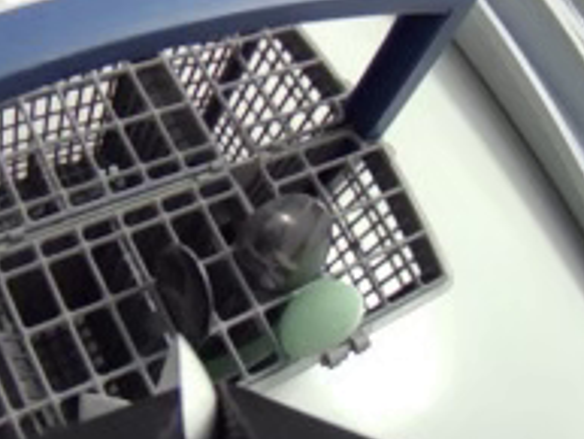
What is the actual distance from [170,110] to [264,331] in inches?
3.37

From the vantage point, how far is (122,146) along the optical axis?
0.789 ft

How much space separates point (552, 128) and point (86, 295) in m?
0.350

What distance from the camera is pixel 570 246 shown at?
46.3cm

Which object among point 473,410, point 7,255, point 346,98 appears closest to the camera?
point 7,255

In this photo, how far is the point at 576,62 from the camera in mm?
499

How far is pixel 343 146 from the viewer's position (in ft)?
0.889

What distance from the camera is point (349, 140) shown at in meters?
0.269

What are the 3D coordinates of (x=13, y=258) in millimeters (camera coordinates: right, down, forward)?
(-85, 12, 198)

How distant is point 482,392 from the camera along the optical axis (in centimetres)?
38.4

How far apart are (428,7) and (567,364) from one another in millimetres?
310

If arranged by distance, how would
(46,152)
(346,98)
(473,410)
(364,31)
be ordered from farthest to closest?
(364,31) > (473,410) > (346,98) > (46,152)

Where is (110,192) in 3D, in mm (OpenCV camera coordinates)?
(-60, -9, 221)

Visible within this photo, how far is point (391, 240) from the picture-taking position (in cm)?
25.8

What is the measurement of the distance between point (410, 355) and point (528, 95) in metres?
0.205

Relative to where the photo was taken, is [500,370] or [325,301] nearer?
[325,301]

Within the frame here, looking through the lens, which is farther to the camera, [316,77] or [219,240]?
[316,77]

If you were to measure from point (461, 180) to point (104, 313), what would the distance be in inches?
11.94

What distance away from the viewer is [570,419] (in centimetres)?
40.0

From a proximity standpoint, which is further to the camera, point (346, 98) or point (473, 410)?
point (473, 410)

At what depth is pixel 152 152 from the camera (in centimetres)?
24.3

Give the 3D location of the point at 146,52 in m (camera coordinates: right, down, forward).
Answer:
(-0.029, -0.034, 0.134)

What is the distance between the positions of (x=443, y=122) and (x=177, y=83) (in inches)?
10.42
